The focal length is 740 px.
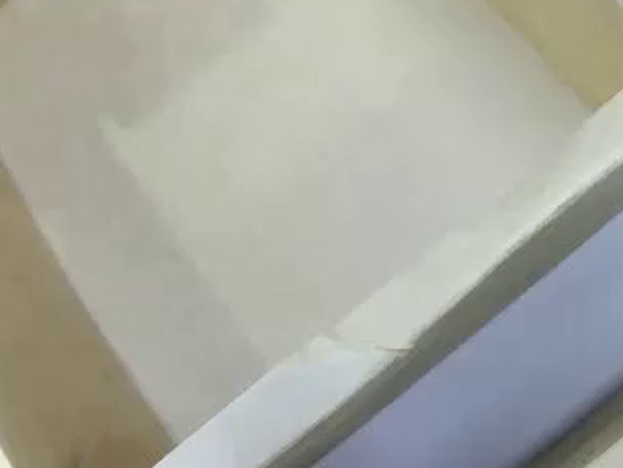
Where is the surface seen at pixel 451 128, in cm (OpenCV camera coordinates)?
(4.6, -3.6, 24.4)

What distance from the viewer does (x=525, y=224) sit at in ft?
0.496

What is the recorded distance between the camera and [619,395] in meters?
0.206

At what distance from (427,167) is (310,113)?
4.6 centimetres

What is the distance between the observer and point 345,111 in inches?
10.07

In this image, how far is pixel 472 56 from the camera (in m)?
0.246

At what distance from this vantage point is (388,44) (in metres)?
0.255

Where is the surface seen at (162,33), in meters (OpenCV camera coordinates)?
(-0.059, -0.078, 0.281)

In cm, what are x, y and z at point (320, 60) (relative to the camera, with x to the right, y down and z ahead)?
(0.2, -6.2, 26.1)

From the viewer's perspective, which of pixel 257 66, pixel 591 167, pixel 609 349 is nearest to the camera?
pixel 591 167

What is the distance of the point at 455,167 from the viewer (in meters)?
0.243

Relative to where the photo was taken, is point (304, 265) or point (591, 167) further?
point (304, 265)

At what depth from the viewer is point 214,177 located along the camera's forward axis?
267mm

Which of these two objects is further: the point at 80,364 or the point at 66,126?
the point at 66,126

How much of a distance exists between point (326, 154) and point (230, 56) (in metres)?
0.055

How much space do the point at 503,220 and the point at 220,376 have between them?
5.40 inches

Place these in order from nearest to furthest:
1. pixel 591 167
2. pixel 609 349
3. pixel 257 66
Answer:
1. pixel 591 167
2. pixel 609 349
3. pixel 257 66

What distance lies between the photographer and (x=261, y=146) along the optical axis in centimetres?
26.3

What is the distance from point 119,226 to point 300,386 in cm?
14.2

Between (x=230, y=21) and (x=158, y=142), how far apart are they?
0.052 metres

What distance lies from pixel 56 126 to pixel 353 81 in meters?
0.124

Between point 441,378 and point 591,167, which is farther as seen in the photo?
point 441,378

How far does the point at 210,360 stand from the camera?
25.8 cm
